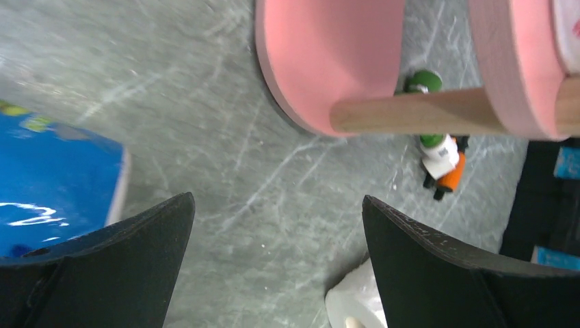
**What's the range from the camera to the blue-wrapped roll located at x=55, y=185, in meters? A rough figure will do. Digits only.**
0.11

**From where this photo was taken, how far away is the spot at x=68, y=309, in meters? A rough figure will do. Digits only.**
0.07

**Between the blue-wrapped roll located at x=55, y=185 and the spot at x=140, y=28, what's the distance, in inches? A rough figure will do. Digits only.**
6

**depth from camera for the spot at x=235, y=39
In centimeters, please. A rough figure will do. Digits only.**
25

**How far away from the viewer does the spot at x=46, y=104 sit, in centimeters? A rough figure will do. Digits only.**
18

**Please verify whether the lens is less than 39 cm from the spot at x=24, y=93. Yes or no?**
Yes.

